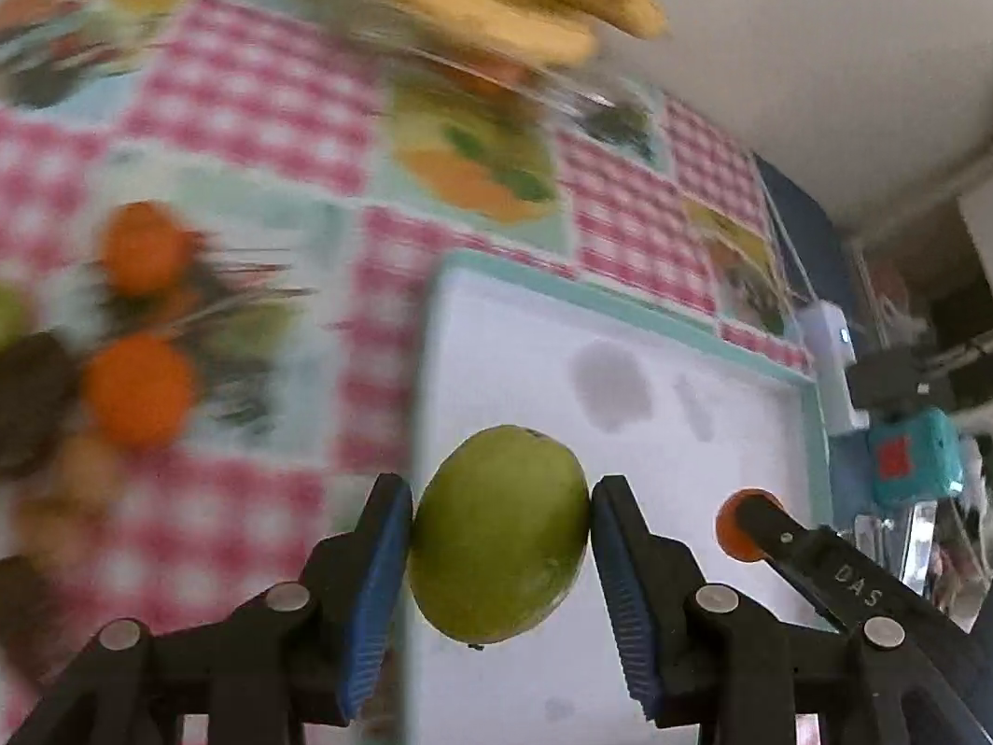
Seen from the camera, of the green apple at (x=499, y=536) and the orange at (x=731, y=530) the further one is the orange.
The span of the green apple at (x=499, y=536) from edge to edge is 0.036 meters.
